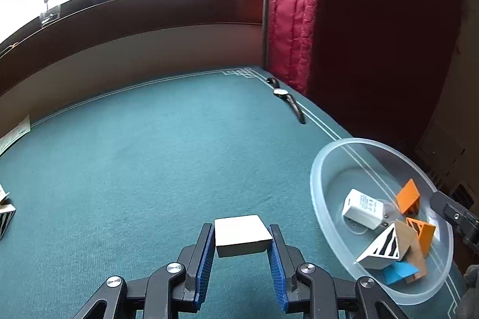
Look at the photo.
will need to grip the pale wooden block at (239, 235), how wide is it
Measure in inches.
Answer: Probably around 1.2 in.
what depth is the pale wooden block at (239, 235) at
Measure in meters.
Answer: That's 0.110 m.
